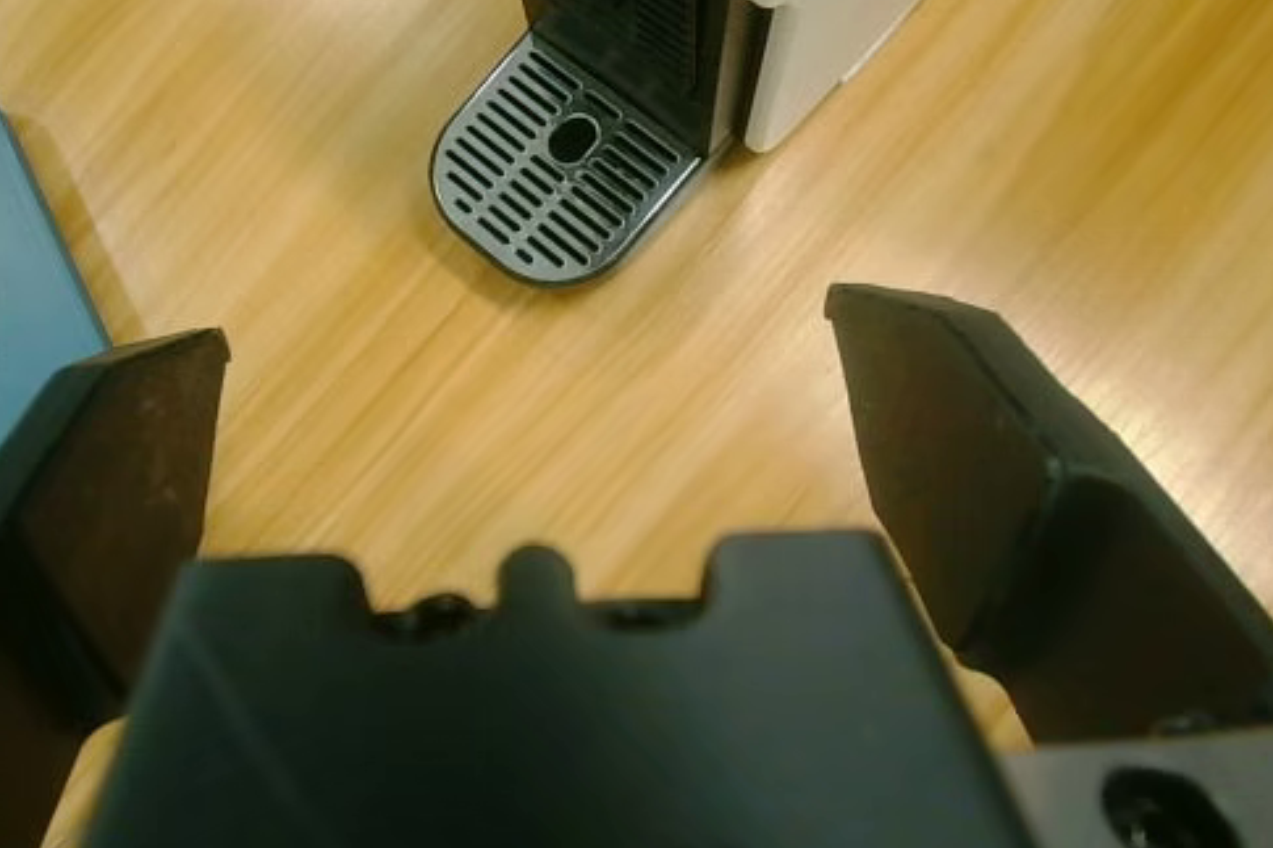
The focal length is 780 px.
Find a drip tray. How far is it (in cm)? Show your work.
Location: (555, 171)
Edge pixels: (466, 105), (637, 240)
Apparent size = √((637 - 466)² + (240 - 105)²) = 218 px
Actual size ≈ 8.2 cm
Depth = focal length · actual size / apparent size = 780 · 8.2 / 218 = 29.3 cm
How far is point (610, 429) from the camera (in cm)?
28.4
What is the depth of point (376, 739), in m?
0.05
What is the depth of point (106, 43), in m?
0.35
